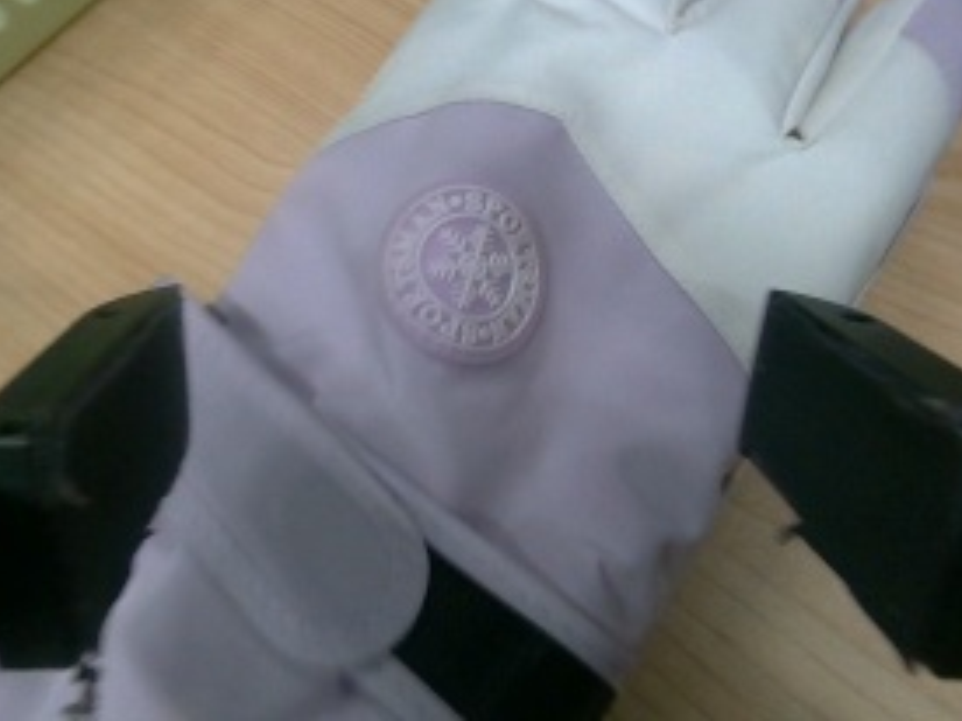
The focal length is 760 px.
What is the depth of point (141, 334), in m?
0.084
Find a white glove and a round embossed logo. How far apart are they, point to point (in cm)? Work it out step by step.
White glove: at (624, 152), depth ~ 13.3 cm
Round embossed logo: at (460, 257), depth ~ 12.0 cm
Offset across the image ~ 3.5 cm
Depth offset = 13.3 - 12.0 = 1.3 cm
Straight-line distance = sqrt(offset across the image**2 + depth offset**2) = sqrt(3.5**2 + 1.3**2) = 3.7 cm
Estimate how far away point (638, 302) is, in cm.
12.4
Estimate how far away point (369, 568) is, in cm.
10.6
